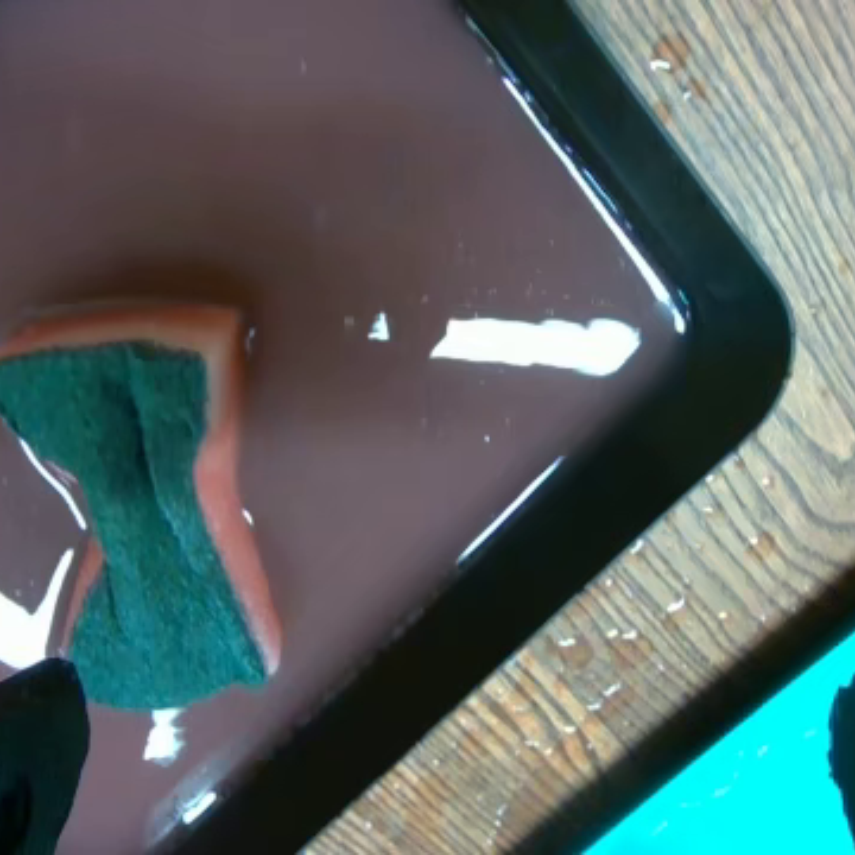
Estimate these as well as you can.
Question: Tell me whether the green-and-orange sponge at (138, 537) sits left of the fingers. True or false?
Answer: True.

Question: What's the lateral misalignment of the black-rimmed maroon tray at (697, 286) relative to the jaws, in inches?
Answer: 2.4 in right.

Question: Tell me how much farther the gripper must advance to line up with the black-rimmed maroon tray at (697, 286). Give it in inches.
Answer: 4.8 in.

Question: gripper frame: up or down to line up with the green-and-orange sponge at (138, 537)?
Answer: Down.

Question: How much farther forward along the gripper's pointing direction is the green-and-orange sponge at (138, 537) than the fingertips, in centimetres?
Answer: 7.0 cm.

